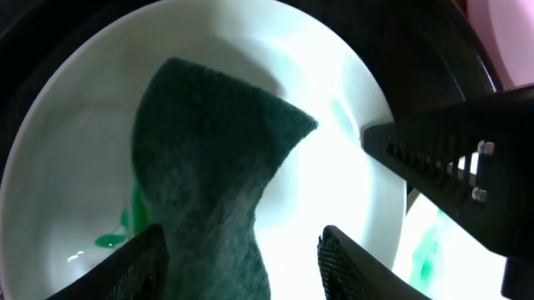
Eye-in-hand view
For the gripper to line itself up with the dark green sponge seen at (217, 132), does it need to move left or right?
Answer:
left
which way does the plate seen at (239, 33) move in the image to get to the dark green sponge seen at (217, 132), up or down?
Answer:
down
